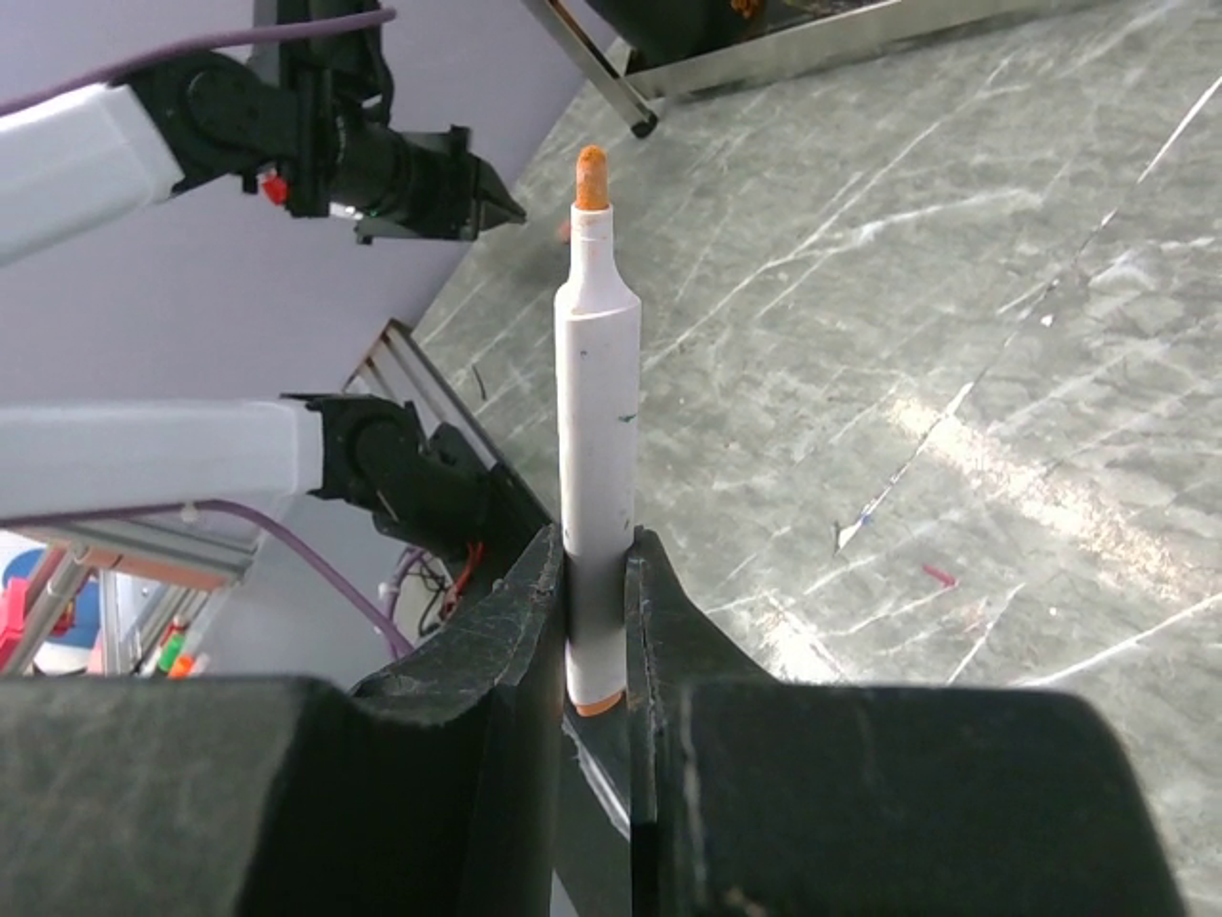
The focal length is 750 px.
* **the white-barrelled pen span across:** 0.5in
